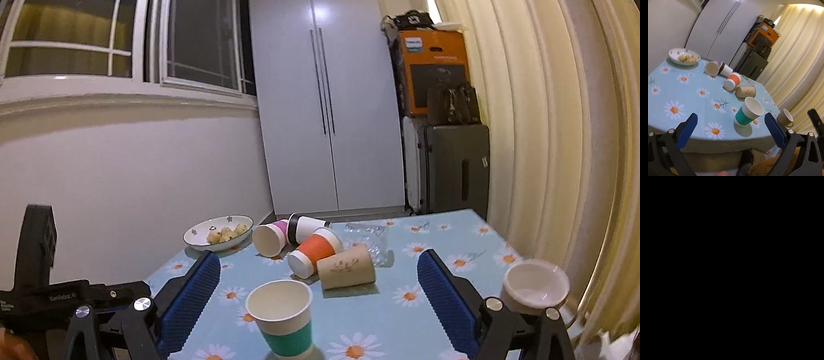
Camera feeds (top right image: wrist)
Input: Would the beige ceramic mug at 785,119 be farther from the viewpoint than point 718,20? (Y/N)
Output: N
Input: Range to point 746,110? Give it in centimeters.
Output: 23.1 centimeters
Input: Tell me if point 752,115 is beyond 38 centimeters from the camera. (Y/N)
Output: N
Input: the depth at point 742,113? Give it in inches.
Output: 9.6 inches
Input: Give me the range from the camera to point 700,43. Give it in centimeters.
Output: 132.5 centimeters
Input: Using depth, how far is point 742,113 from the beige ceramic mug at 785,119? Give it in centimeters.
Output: 30.9 centimeters
